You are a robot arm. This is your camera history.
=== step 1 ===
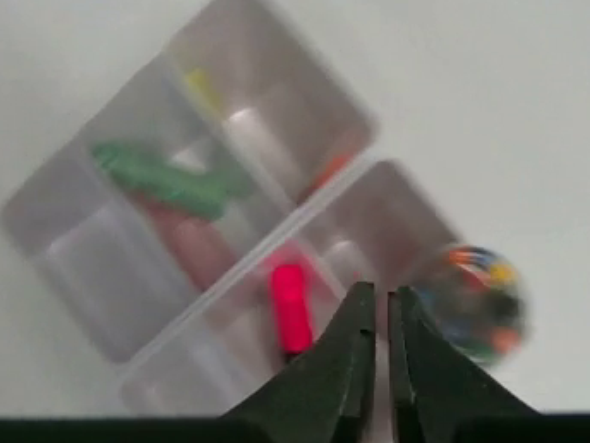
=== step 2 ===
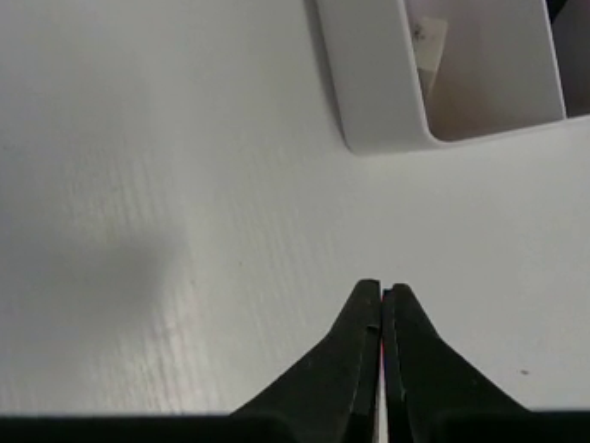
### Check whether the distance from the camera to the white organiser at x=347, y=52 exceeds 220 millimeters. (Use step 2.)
yes

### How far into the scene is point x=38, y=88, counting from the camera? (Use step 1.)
The camera is 411 millimeters from point x=38, y=88.

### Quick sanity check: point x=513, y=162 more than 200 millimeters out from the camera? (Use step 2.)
yes

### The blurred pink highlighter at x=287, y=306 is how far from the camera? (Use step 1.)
It's 307 millimeters away.

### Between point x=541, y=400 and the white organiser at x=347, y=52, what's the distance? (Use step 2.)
Straight line: 210 millimeters.

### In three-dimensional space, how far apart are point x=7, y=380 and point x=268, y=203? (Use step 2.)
approx 116 millimeters

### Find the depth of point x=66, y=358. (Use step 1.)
That's 376 millimeters.

